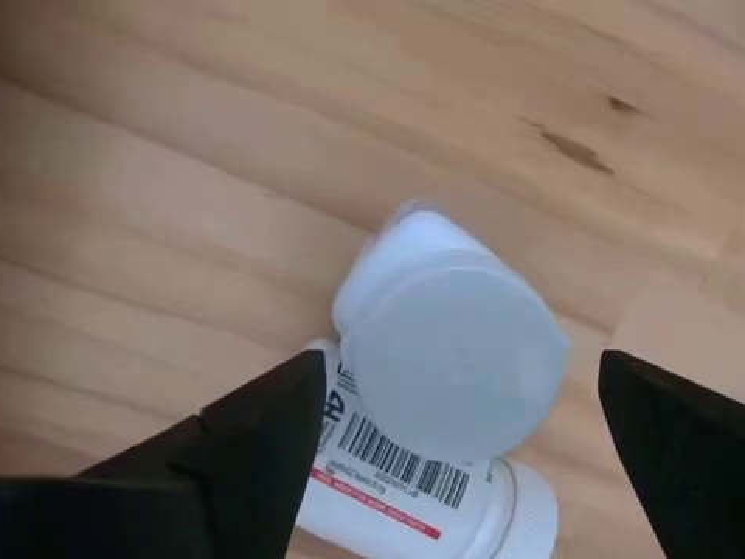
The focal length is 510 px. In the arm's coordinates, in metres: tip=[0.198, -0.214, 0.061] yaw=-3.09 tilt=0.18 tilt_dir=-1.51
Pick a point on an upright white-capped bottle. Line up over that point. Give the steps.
Upright white-capped bottle: pixel (449, 345)
Spot straight below the gripper: (470, 370)
Offset right in the picture ≈ -0.005 m
Offset up in the picture ≈ 0.008 m
Picture right, in the arm's axes = (cos(yaw), sin(yaw)) = (cos(-3.09), sin(-3.09)) = (-0.999, -0.052)
Picture up, in the arm's axes = (-sin(yaw), cos(yaw)) = (0.052, -0.999)
Move = offset right * picture right + offset up * picture up = -0.005 * (-0.999, -0.052) + 0.008 * (0.052, -0.999) = (0.005, -0.008) m
New position = tip + move = (0.198, -0.214) + (0.005, -0.008) = (0.203, -0.222) m
Distance to move = sqrt(0.005^2 + (-0.008)^2) = 0.009 m
Lined up already (within 0.02 m)? 0.009 < 0.02, so yes
